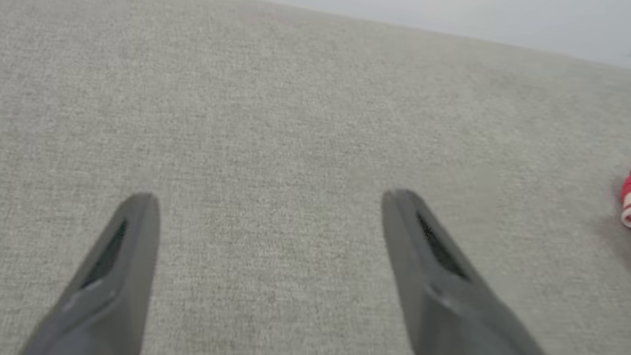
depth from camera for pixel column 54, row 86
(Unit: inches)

11

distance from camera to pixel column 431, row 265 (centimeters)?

9

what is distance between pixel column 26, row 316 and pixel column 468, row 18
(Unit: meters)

0.60

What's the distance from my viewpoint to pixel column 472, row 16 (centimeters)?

66

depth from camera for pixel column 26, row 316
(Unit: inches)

7

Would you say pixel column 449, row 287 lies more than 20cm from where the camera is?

no

